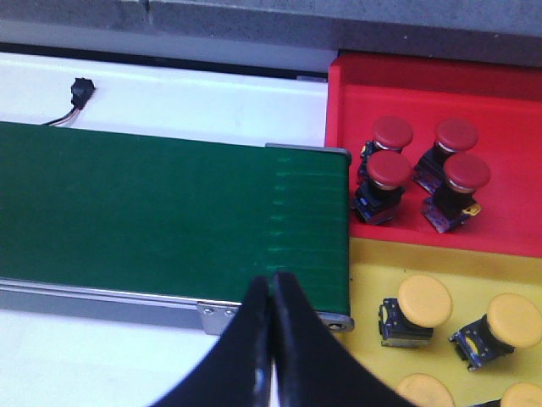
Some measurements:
**Check whether the distance from the camera to the red tray seen at column 509, row 84 exceeds 30 cm. Write 1 for yes and 0 for no.**
1

**How far is the yellow tray seen at column 373, row 263 away from the spot at column 343, row 381? Use centimeters. Leave out the unit.**
33.5

**Which is closest to the camera between the yellow tray seen at column 373, row 263 and the spot at column 91, row 258?**
spot at column 91, row 258

**What's the range from the camera to the spot at column 147, row 369? Use centimeters. Leave out the unit.**
33.9

**What's the camera depth reading for the spot at column 343, row 381? Use centimeters. Leave out the unit.**
6.6

